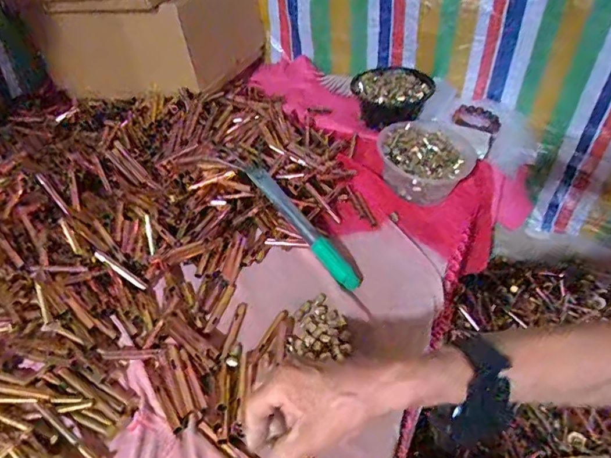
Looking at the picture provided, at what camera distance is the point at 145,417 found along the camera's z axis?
501 millimetres

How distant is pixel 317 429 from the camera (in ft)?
1.227

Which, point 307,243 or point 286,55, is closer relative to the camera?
point 307,243

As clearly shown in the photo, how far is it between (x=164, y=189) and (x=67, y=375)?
316mm

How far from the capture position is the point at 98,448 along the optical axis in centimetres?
47.5

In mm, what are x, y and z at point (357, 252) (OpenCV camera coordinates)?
(79, 36, 693)

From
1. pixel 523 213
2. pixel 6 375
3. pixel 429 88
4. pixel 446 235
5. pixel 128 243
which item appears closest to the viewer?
pixel 6 375

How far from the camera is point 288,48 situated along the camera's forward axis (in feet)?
3.658

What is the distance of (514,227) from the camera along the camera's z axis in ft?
3.784

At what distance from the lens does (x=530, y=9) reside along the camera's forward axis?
803mm

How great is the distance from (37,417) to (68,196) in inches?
14.66

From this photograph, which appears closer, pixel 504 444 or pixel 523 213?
pixel 504 444

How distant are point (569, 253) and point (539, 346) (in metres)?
0.897

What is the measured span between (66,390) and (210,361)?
16.0 centimetres

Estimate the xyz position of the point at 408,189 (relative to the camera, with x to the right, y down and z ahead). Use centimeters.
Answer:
(17.0, -6.5, 75.7)

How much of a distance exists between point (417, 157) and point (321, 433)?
0.559 metres

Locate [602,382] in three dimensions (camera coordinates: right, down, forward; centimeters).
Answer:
(23.9, 12.3, 36.9)

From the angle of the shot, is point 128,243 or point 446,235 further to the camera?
point 446,235

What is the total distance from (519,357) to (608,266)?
934mm

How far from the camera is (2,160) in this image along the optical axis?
839 mm

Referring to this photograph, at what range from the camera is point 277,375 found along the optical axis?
39.6 cm

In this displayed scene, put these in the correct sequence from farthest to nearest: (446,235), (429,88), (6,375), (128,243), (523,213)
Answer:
(523,213), (429,88), (446,235), (128,243), (6,375)

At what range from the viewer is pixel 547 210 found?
3.524 feet
